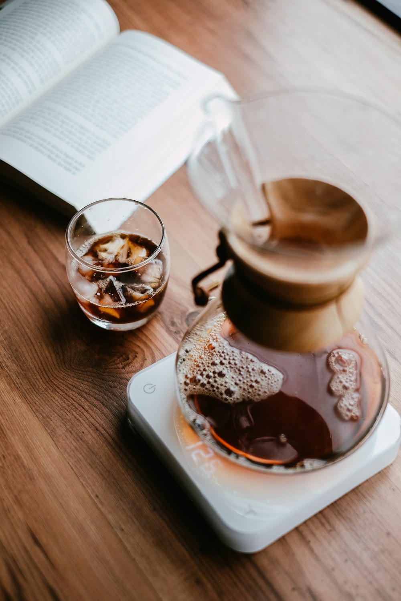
[INFO] lens-to-round-based drinking glass at (117, 262) distance: 65.5 centimeters
[INFO] Euclidean the wooden collar on carafe at (296, 276)–the round-based drinking glass at (117, 262): 23.3 centimeters
[INFO] camera-to-wooden collar on carafe distance: 45.3 centimeters
[INFO] Distance (the point at (56, 312), the glass rim at (114, 269)): 9.8 centimeters
[INFO] the glass rim at (114, 269) z distance from camera: 60.2 centimeters
[INFO] distance camera to the point at (56, 312): 67.8 centimeters
[INFO] true distance the point at (29, 337) to the point at (325, 368): 23.7 centimeters
[INFO] the point at (145, 109) distance from viewpoint: 77.7 centimeters
